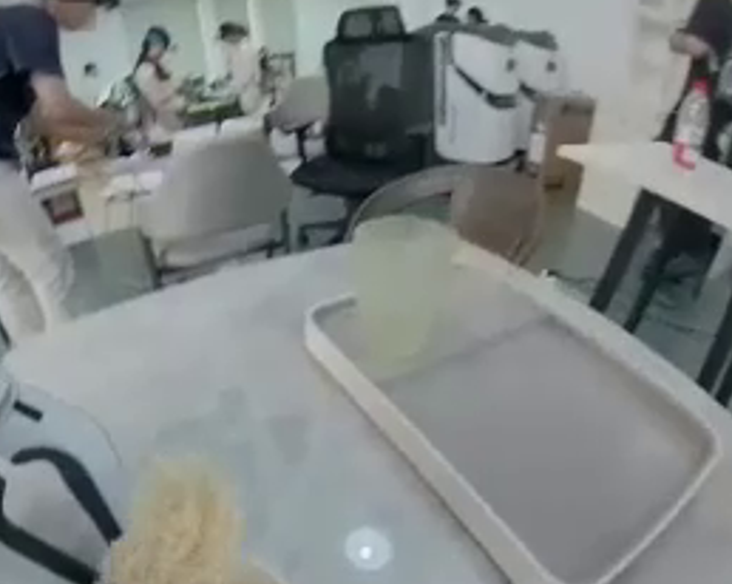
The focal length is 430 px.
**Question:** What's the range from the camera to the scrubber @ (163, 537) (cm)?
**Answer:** It's roughly 8.9 centimetres from the lens.

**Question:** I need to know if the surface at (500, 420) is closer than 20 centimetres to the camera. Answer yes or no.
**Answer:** no

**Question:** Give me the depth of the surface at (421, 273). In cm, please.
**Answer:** I'd estimate 35.5 centimetres.

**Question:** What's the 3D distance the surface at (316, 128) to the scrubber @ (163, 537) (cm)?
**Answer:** Estimated: 232.2 centimetres.

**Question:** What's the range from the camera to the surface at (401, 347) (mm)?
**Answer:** I'd estimate 386 millimetres.

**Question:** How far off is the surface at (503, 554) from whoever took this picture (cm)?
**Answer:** I'd say 24.8 centimetres.

